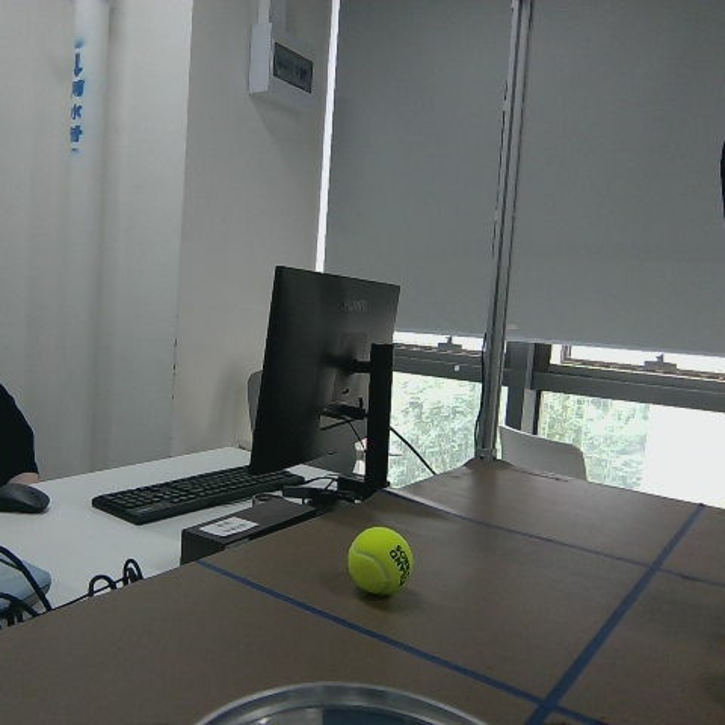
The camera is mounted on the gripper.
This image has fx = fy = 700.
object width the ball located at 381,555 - 3 inches
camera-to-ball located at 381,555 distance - 28 inches
